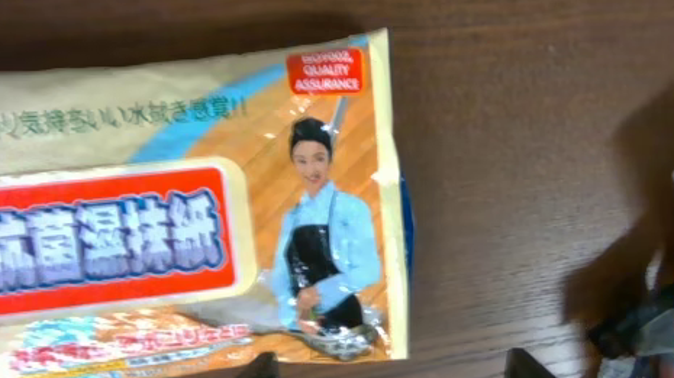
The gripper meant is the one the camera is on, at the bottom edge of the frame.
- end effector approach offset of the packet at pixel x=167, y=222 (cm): 7.1
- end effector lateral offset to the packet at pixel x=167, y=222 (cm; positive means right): -7.7
